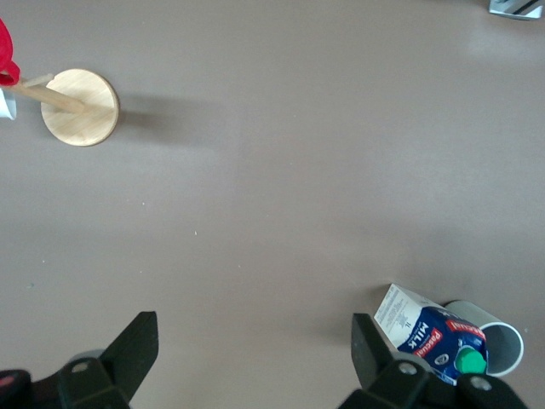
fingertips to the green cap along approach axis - 0.204 m
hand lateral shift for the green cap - right: 0.236 m
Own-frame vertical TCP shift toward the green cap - down
